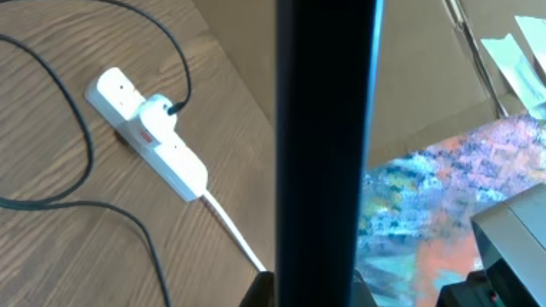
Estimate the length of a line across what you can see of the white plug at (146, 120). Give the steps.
True size ≈ 20.3 cm
Opposite edges: (102, 74), (206, 181)
Size in pixels = √((206 - 102)² + (181 - 74)²) = 149 px
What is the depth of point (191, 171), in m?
0.645
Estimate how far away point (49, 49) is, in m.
0.536
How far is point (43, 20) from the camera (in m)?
0.544
